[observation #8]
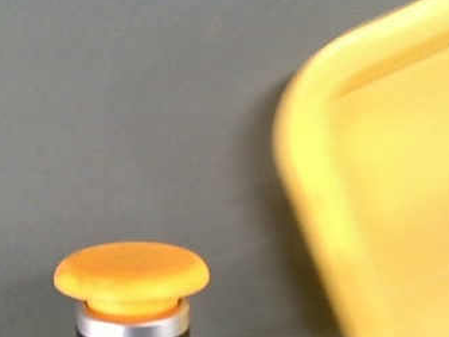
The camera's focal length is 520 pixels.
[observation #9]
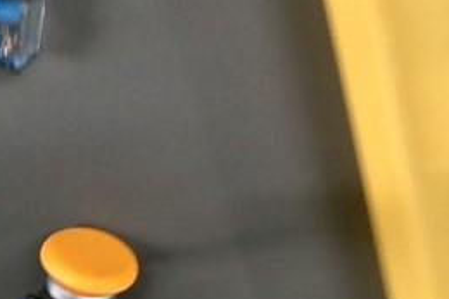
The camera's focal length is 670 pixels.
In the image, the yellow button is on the left.
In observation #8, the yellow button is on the left.
